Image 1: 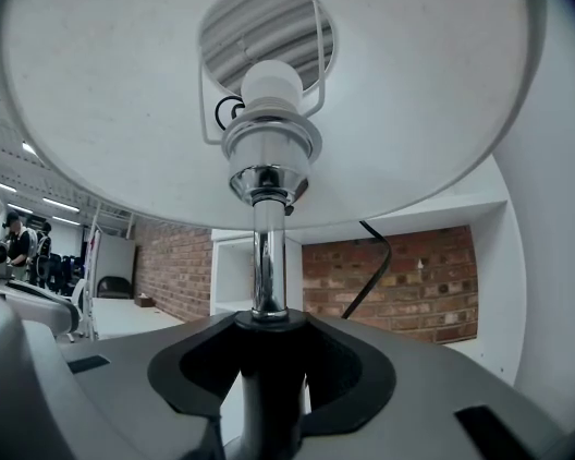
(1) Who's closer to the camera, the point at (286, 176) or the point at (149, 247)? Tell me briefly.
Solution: the point at (286, 176)
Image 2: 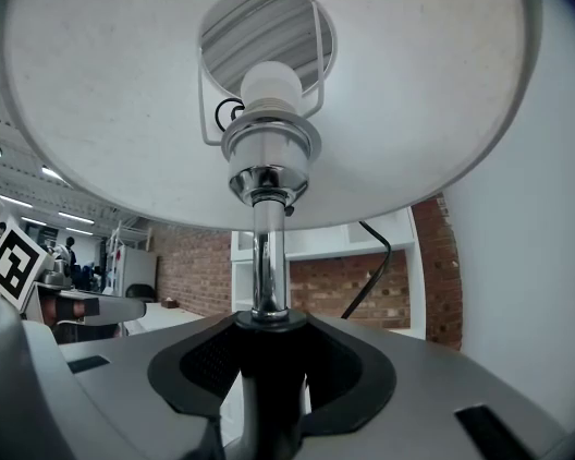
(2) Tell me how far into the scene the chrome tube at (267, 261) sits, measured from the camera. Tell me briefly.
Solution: 8.7 centimetres from the camera.
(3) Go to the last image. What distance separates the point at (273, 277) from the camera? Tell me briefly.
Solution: It's 8.6 centimetres away.
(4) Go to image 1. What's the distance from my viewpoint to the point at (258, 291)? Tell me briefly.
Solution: Depth: 8.4 centimetres.
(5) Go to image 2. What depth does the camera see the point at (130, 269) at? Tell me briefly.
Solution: Depth: 176.1 centimetres.
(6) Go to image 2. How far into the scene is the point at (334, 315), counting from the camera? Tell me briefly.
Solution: Roughly 92.1 centimetres from the viewpoint.
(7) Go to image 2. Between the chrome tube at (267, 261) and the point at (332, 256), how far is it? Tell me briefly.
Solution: About 82.2 centimetres apart.
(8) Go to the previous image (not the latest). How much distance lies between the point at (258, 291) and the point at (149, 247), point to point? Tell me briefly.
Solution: About 223.7 centimetres.
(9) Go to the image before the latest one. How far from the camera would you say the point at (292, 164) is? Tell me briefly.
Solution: Roughly 8.6 centimetres.
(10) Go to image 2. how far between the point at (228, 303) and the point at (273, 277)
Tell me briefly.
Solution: The distance is about 148.3 centimetres.
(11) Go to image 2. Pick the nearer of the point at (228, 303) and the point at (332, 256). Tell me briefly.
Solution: Should be the point at (332, 256).
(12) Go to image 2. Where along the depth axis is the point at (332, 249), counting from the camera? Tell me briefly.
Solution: 73.6 centimetres, roughly.
